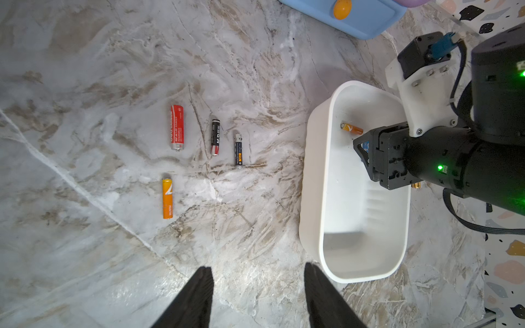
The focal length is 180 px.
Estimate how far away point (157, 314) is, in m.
0.213
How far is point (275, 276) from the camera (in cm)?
26.9
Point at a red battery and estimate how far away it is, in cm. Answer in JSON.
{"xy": [177, 127], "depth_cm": 21.2}
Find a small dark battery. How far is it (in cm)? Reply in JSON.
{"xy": [237, 150], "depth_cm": 24.3}
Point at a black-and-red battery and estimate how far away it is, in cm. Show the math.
Pixel: (215, 137)
Endpoints: (215, 155), (216, 119)
Apparent span = √((216 - 215)² + (155 - 119)²) = 36 px
Actual span ≈ 4.3 cm
Distance from the camera = focal length × actual span / apparent span = 180 × 4.3 / 36 = 21.5 cm
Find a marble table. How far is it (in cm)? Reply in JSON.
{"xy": [85, 256], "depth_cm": 18.9}
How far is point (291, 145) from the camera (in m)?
0.280
